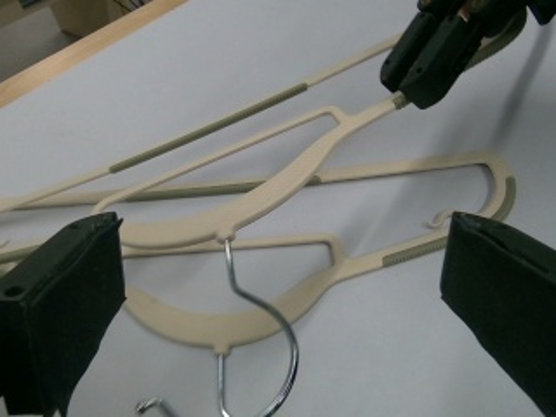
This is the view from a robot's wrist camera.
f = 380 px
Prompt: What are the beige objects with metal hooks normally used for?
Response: Hanging up clothes

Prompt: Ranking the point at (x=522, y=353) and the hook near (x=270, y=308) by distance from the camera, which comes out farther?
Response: It's the hook near (x=270, y=308).

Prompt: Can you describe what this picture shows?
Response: Beige clothes hangers with metal hooks lie on a pale surface, with dark gripper parts visible at the edges of the view.

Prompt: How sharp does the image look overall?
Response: Slightly soft and grainy

